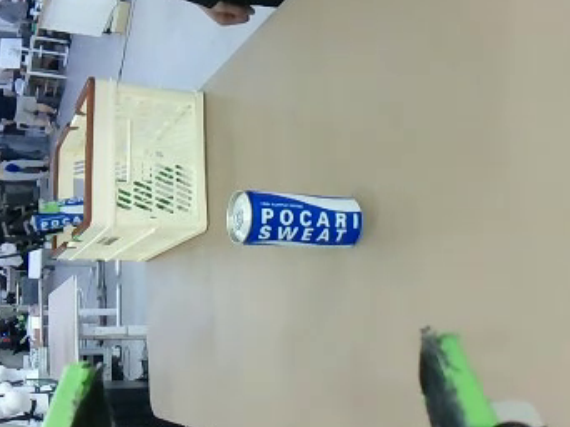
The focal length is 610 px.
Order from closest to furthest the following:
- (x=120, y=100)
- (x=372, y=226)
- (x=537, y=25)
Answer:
(x=537, y=25) < (x=372, y=226) < (x=120, y=100)

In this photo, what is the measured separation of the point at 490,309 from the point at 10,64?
539.5 centimetres

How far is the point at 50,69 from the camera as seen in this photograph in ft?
16.778

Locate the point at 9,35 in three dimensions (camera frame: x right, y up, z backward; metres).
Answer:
(-2.497, 1.609, -4.973)

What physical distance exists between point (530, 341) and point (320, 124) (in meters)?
0.351

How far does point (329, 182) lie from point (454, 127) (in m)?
0.188

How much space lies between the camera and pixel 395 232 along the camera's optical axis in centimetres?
58.3

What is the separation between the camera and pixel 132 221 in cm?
84.3

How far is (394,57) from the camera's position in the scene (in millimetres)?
590

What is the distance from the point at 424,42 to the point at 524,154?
0.156 meters

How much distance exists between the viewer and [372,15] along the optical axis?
619 millimetres

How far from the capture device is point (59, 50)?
513.3cm

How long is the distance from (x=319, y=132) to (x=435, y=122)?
0.183m

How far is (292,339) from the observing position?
28.93 inches

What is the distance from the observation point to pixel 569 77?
425 mm

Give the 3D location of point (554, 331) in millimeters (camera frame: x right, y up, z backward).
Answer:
(211, -92, -440)

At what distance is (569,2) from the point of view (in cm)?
41.7

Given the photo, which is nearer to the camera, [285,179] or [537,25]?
[537,25]

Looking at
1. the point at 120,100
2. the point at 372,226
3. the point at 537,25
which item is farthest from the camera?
the point at 120,100

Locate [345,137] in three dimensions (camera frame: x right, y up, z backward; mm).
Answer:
(66, 82, -653)

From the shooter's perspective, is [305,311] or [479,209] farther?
[305,311]

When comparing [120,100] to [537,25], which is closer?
[537,25]

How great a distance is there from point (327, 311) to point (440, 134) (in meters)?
0.243
